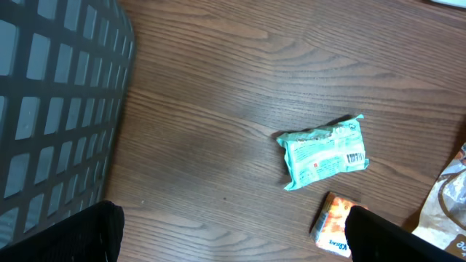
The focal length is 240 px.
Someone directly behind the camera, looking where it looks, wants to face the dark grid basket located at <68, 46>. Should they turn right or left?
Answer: left
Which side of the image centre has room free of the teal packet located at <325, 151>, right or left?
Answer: left
